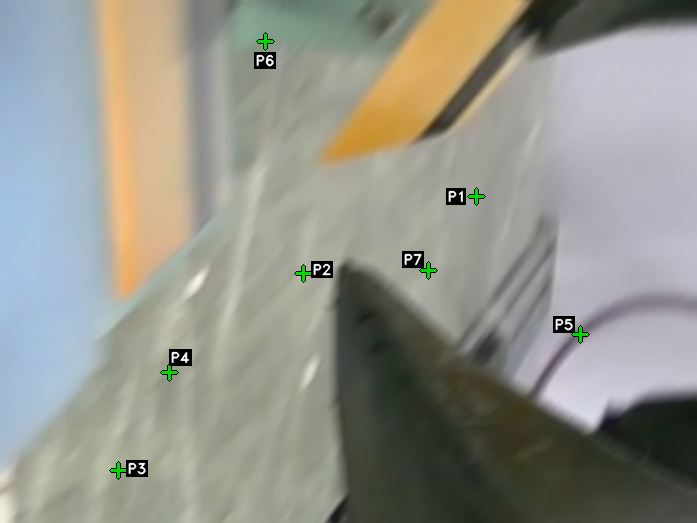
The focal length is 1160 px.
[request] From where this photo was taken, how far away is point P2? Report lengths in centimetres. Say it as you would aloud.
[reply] Thirty-eight centimetres.
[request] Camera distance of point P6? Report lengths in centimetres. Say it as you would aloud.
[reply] Thirty centimetres.
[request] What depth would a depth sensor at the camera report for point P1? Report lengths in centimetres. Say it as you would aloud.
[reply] Sixty-one centimetres.
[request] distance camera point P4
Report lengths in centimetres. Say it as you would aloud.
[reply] Thirty centimetres.
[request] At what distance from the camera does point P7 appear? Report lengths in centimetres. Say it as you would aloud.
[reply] Fifty-three centimetres.
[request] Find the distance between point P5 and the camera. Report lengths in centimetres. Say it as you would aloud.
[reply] Eighty-eight centimetres.
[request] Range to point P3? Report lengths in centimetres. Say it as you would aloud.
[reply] Twenty-eight centimetres.
